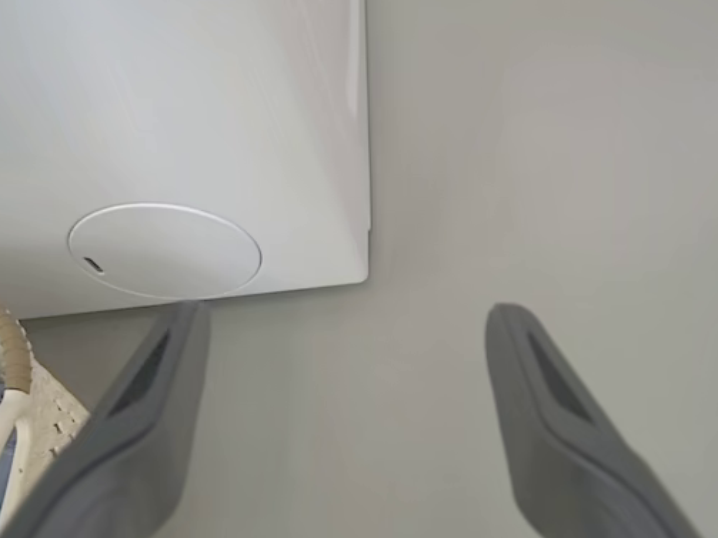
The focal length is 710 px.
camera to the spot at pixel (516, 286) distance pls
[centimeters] 40.0 centimeters or so.
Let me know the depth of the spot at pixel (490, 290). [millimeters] Its depth is about 402 millimeters.
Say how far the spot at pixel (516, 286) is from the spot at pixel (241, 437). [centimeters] Straight line: 17.4 centimeters.
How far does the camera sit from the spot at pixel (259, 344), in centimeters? The camera is 41.8 centimeters from the spot at pixel (259, 344).
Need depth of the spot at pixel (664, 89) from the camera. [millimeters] It's roughly 444 millimeters from the lens.
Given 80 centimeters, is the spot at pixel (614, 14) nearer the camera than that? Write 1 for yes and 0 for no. 1
